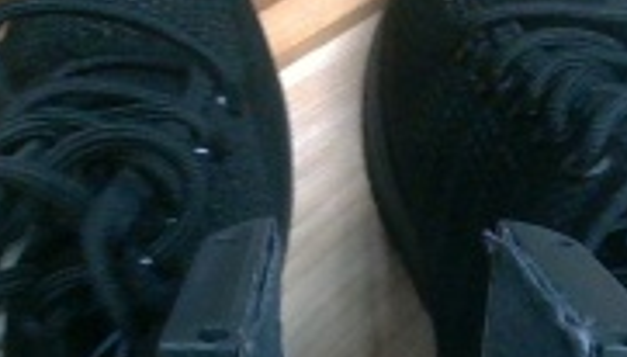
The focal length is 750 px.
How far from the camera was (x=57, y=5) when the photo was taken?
18.0cm

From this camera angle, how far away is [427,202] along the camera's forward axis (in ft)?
0.669

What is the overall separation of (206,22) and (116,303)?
124 mm

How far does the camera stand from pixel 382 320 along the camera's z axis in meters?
0.237

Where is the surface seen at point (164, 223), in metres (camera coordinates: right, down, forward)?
(-0.027, 0.009, 0.139)

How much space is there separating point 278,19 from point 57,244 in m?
0.177

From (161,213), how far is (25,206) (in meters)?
0.024

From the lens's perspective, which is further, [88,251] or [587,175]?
[587,175]

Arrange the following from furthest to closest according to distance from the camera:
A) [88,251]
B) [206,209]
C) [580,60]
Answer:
[580,60]
[206,209]
[88,251]

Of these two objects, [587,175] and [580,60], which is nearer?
[587,175]

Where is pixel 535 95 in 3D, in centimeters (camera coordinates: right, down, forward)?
(4.9, -1.8, 17.0)

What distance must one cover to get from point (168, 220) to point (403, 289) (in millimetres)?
123

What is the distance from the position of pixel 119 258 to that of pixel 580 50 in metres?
0.125

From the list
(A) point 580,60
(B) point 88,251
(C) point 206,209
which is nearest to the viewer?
(B) point 88,251

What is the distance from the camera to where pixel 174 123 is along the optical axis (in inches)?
6.74

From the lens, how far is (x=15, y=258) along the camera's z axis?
0.433 ft

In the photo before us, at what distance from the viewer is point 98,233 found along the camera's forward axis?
0.123 metres

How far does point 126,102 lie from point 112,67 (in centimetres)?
1.7

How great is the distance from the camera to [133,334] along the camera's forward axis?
0.109 meters

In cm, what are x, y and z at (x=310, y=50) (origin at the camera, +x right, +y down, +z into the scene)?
(-0.1, -4.8, 29.3)

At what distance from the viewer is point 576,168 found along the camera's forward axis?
0.476 feet

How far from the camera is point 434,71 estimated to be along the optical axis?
0.215m
